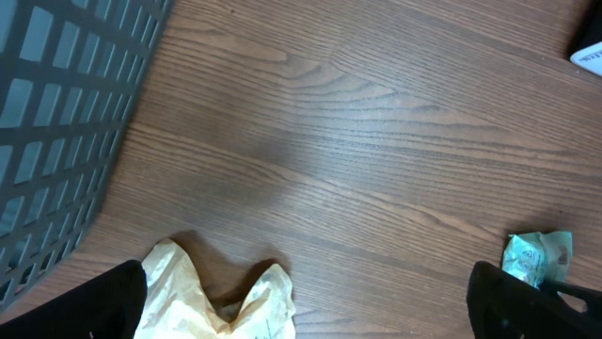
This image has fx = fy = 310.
- Is the green packet at (538, 253) still farther away than 50cm along the line the tool tip is pointing?
= no
- fingertips to the grey basket at (78, 43), forward component along the gripper's pointing direction only (centimeters)? Digits only.
= 12.7
- Relative to the gripper's current aim, how far over and up or down is the grey basket at (78, 43) (centimeters)?
= 13.6 left / 6.0 up
